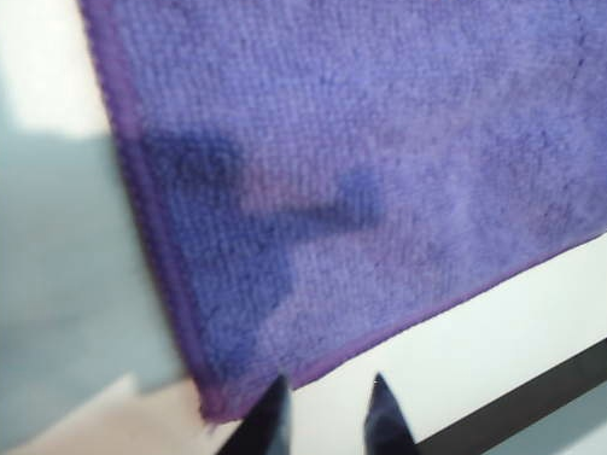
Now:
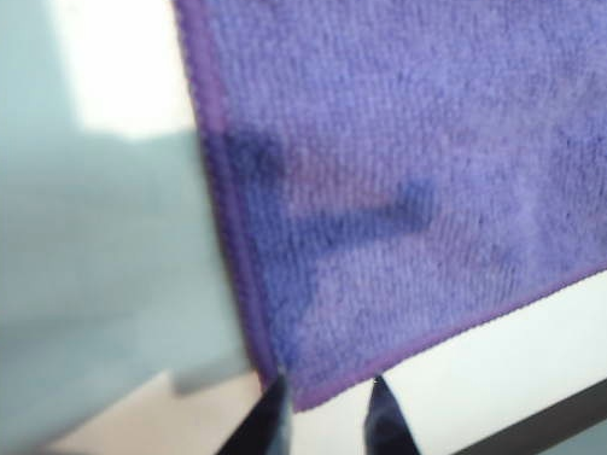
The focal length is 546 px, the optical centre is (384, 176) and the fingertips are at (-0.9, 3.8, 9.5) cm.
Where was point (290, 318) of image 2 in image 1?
[223, 326]
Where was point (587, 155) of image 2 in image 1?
[516, 151]
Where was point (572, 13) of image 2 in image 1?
[492, 15]
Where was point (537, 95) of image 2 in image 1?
[461, 95]
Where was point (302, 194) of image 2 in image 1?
[228, 200]
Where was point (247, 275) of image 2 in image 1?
[175, 284]
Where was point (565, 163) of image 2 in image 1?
[495, 160]
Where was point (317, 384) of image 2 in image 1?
[256, 390]
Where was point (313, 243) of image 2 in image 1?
[243, 248]
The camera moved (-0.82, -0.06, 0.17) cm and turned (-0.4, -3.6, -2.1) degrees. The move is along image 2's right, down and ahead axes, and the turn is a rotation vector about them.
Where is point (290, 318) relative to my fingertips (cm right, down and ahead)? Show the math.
Match in image 1: (223, 326)
Lens distortion: small
Corrected for the turn = (223, 326) rotated by (0.4, 3.6, 2.1) degrees = (255, 314)
Parallax in x = 255 - 290 = -35 px
Pixels from centre = 255 - 384 = -129 px
Depth = (focal length · move right - pixels from centre · move ahead) / parallax = (546 · (-0.82) - (-129) · 0.17) / (-35) = (-447.72 - (-21.93)) / (-35) = -425.79 / (-35) = 12.2 cm
Right of the camera = (x - centre x) · depth / focal length = (290 - 384) · 12.2 / 546 = -2.1 cm
Down from the camera = (y - centre y) · depth / focal length = (318 - 176) · 12.2 / 546 = 3.2 cm
Offset = (right, down, depth) - fingertips = (-2.1, 3.2, 12.2) - (-0.9, 3.8, 9.5) = (-1.2, -0.6, 2.7) cm
Is that point where the fingertips would close? no
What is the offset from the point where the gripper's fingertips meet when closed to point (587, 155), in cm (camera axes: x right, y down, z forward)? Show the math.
Match in image 1: (516, 151)
Lens distortion: small
Corrected for the turn = (516, 151) rotated by (0.4, 3.6, 2.1) degrees = (554, 152)
Parallax in x = 554 - 587 = -33 px
Pixels from centre = 554 - 384 = 170 px
Depth = (focal length · move right - pixels from centre · move ahead) / parallax = (546 · (-0.82) - 170 · 0.17) / (-33) = (-447.72 - 28.9) / (-33) = -476.62 / (-33) = 14.4 cm
Right of the camera = (x - centre x) · depth / focal length = (587 - 384) · 14.4 / 546 = 5.4 cm
Down from the camera = (y - centre y) · depth / focal length = (155 - 176) · 14.4 / 546 = -0.6 cm
Offset = (right, down, depth) - fingertips = (5.4, -0.6, 14.4) - (-0.9, 3.8, 9.5) = (6.3, -4.4, 4.9) cm
Is that point where the fingertips would close? no
